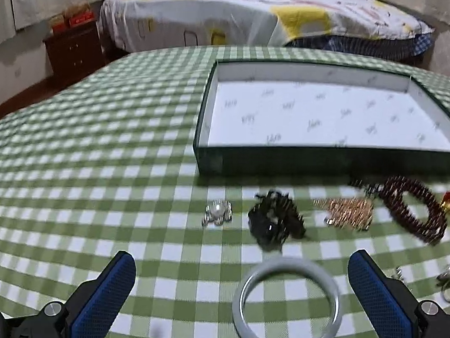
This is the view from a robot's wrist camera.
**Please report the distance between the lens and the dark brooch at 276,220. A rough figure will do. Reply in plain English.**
Close to 187 mm.

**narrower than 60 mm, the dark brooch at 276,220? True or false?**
True

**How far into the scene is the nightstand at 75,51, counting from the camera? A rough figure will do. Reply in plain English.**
1542 mm or so.

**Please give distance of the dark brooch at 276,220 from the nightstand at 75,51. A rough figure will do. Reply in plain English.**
That's roughly 2178 mm.

